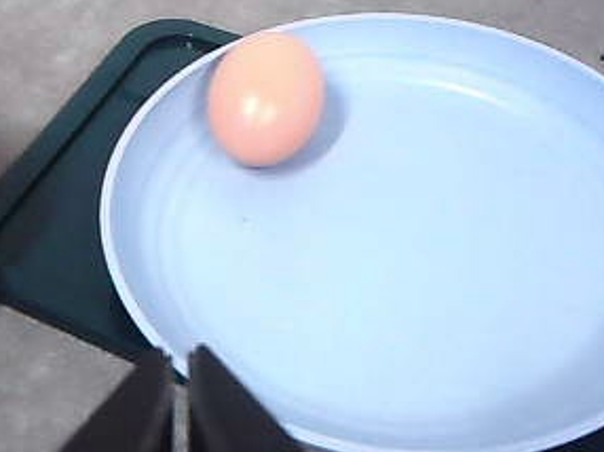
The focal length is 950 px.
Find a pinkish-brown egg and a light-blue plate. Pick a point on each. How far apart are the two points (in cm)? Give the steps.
Pinkish-brown egg: at (265, 100), depth ~ 34.4 cm
Light-blue plate: at (476, 273), depth ~ 32.7 cm
Gap in the image plane ~ 9.3 cm
Depth gap = 34.4 - 32.7 = 1.7 cm
Distance = sqrt(gap in the image plane**2 + depth gap**2) = sqrt(9.3**2 + 1.7**2) = 9.5 cm
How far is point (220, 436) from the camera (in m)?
0.097
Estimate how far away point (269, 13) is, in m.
0.448
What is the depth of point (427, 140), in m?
0.371
